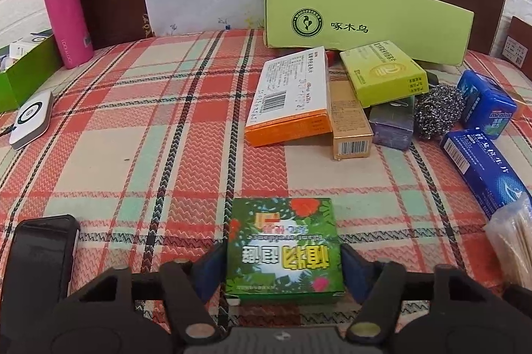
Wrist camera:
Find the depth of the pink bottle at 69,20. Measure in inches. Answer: About 12.0 inches.
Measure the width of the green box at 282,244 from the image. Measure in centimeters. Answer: 5.7 centimeters wide.
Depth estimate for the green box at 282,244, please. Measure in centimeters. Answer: Looks like 14.0 centimeters.
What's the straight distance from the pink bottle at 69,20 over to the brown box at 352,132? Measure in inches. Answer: They're about 18.8 inches apart.
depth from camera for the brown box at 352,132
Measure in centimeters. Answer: 20.4 centimeters from the camera.
